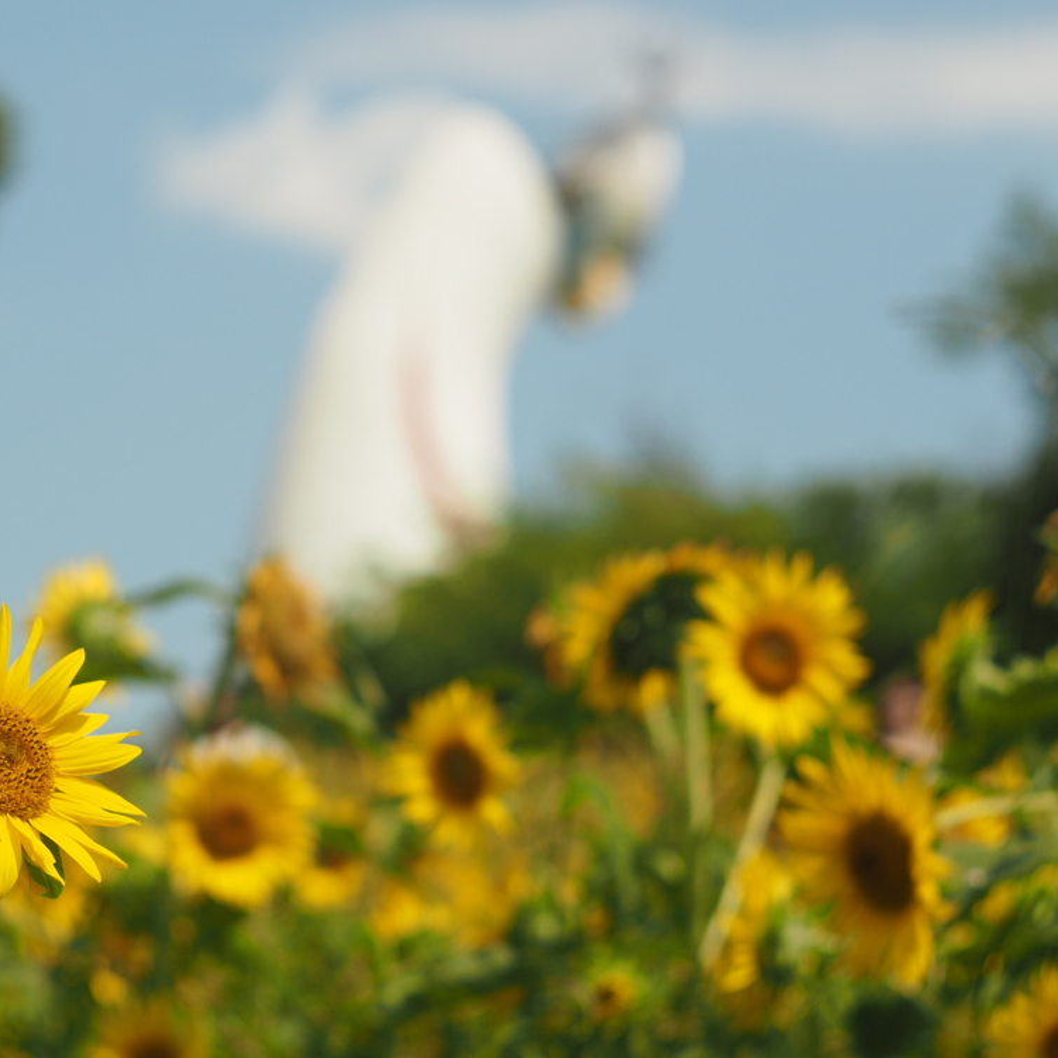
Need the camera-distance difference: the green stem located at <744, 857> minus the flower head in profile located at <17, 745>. 0.72m
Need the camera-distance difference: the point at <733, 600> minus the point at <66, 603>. -0.56m
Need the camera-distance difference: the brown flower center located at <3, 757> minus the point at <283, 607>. -1.15m
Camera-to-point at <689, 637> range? 1.83m
